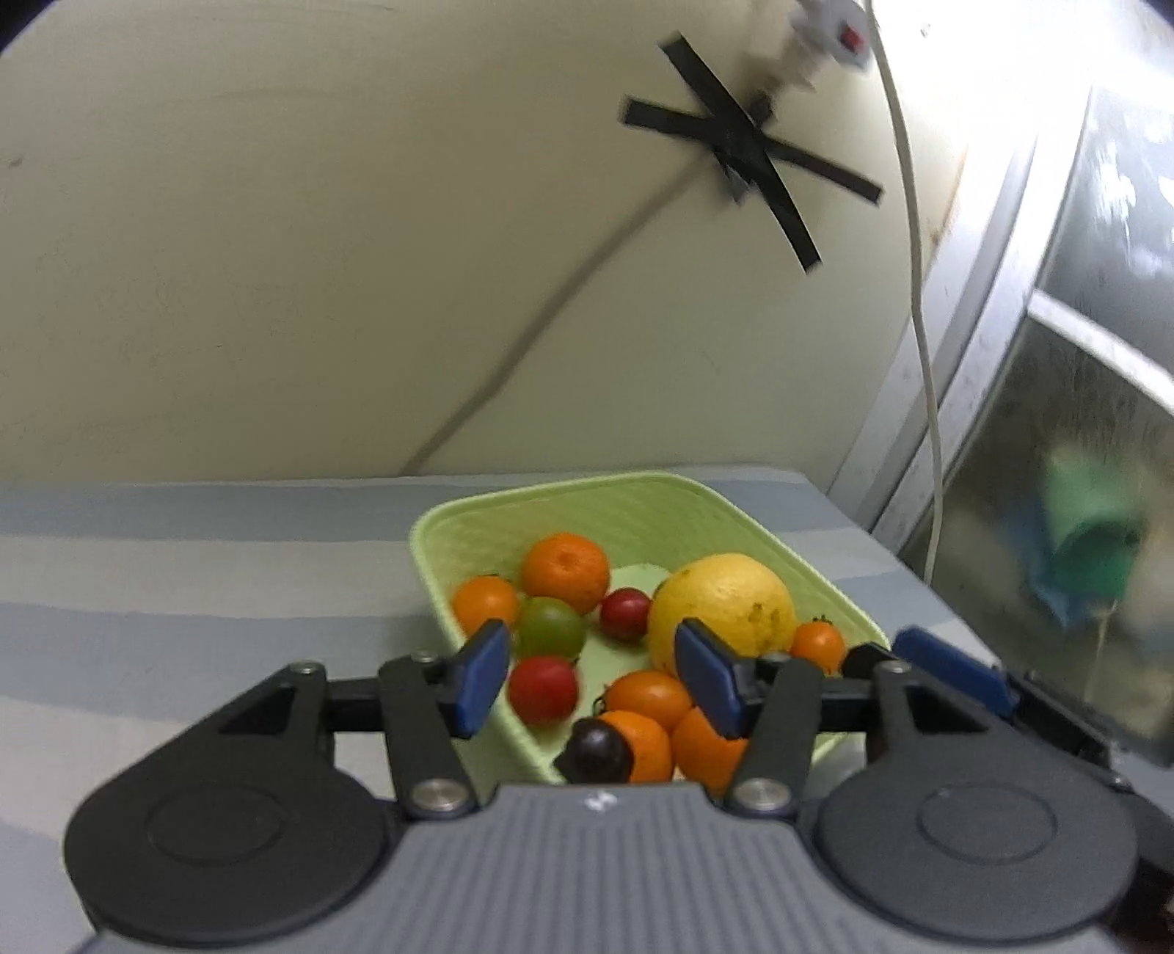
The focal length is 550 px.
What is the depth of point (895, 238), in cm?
39.6
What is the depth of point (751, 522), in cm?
28.9
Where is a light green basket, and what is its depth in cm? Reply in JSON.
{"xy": [654, 525], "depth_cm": 31.6}
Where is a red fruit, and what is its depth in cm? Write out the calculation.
Position in the image: (625, 607)
Opposite edges: (619, 639), (629, 588)
Apparent span = √((629 - 619)² + (639 - 588)²) = 52 px
Physical span ≈ 2.5 cm
Distance = focal length × physical span / apparent span = 550 × 2.5 / 52 = 26.4 cm
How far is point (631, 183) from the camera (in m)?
0.300
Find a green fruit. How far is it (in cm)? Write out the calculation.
Position in the image: (552, 627)
Opposite edges: (517, 626), (585, 629)
Apparent span = √((585 - 517)² + (629 - 626)²) = 68 px
Physical span ≈ 2.9 cm
Distance = focal length × physical span / apparent span = 550 × 2.9 / 68 = 23.5 cm
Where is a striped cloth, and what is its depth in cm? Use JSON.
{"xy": [144, 604], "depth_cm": 19.8}
